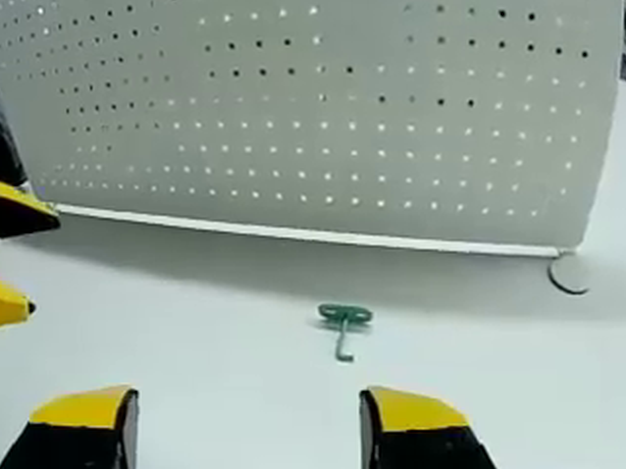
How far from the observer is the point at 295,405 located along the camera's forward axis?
0.914ft

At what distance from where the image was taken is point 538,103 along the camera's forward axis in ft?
0.988

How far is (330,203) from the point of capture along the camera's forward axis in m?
0.408

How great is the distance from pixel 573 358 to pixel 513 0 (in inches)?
11.11

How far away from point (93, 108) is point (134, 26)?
0.120 m

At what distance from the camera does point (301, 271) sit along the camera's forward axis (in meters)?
0.397

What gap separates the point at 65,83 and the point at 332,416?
1.434 feet

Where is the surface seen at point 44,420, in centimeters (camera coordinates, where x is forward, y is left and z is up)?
(7.0, 5.6, -4.3)

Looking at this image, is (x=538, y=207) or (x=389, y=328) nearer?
(x=389, y=328)

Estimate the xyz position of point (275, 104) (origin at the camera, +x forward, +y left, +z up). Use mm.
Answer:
(358, 32, 116)

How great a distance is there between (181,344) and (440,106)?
0.959 feet

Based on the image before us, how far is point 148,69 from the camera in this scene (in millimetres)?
361

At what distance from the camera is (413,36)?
295 millimetres

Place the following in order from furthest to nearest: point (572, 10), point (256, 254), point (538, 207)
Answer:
point (256, 254) > point (538, 207) > point (572, 10)

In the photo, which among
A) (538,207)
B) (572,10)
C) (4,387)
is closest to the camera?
(572,10)

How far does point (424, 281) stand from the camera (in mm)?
374

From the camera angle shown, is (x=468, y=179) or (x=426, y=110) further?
(x=468, y=179)

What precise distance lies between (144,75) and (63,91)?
0.129 metres

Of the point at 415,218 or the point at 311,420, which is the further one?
the point at 415,218

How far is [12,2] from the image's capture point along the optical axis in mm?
335

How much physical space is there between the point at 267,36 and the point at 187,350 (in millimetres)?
272

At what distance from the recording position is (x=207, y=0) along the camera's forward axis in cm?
30.9

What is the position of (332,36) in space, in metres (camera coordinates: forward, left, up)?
(0.310, -0.020, 0.159)
